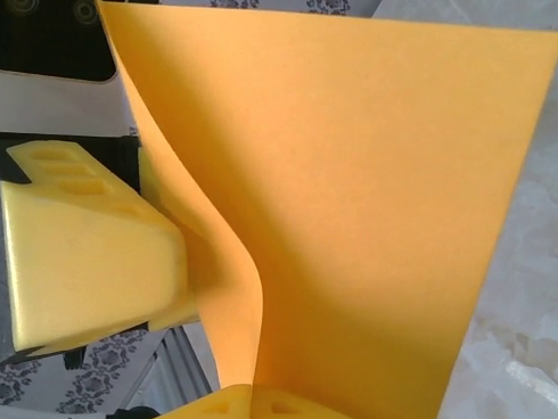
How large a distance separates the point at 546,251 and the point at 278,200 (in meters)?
0.341

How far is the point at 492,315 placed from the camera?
14.32 inches

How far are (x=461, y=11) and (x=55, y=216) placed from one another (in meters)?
0.629

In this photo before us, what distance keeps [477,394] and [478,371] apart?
0.057 ft

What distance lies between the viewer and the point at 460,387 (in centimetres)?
35.2

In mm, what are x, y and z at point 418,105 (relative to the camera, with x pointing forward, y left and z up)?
(84, -25, 19)

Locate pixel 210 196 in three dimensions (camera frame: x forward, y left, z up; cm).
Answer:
(9.6, 1.5, 0.3)

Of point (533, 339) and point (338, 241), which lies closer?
point (338, 241)

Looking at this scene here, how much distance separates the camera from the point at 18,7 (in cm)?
11.7

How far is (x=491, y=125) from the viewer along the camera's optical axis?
0.082 m

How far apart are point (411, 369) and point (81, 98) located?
118 mm

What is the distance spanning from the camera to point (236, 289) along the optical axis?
9.3cm

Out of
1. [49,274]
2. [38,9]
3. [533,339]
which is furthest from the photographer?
[533,339]

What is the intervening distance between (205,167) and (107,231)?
0.026m

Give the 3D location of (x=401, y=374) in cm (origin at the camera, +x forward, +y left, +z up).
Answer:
(8.9, -2.5, -3.3)

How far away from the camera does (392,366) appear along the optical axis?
8.9cm

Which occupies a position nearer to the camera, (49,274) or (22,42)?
(49,274)

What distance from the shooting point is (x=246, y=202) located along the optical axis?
9.3cm

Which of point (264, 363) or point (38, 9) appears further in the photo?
point (38, 9)

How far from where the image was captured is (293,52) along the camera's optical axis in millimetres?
87

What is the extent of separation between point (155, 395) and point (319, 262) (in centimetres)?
69.5

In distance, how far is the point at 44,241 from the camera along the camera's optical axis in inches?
2.94

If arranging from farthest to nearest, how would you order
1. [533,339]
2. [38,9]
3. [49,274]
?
[533,339] → [38,9] → [49,274]
